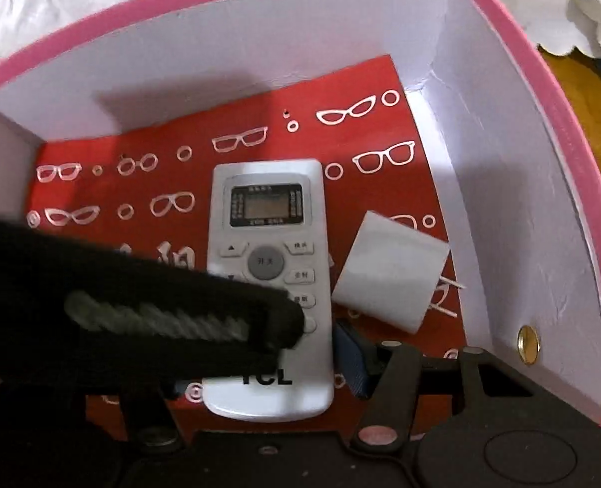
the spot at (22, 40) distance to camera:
248 mm
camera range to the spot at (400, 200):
165 mm
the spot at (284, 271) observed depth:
140 mm
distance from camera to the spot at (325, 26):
188 mm
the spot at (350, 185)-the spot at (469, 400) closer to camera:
the spot at (469, 400)
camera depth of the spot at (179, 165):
189 mm
